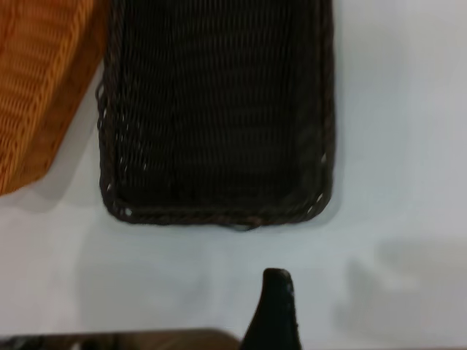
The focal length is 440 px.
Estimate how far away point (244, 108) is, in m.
0.464
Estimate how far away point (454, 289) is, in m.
0.393
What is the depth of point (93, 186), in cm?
50.3
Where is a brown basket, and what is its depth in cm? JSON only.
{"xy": [216, 96], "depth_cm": 47.5}
